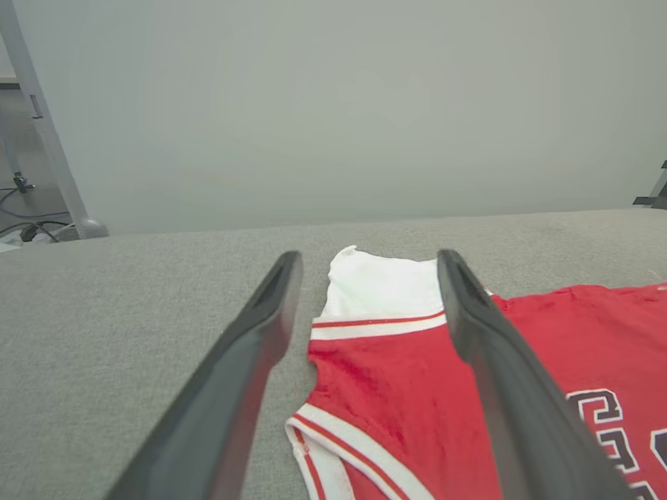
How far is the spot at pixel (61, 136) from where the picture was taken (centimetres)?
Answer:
Maybe 45.6 cm.
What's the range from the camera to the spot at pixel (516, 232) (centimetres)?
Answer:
I'd estimate 39.5 cm.
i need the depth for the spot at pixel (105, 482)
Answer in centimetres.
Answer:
Somewhere near 17.8 cm.
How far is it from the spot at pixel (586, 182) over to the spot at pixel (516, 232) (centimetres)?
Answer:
About 36.1 cm.
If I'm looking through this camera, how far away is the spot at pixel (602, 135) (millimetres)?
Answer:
I'd estimate 556 mm.
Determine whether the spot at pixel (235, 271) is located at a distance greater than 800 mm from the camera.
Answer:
No
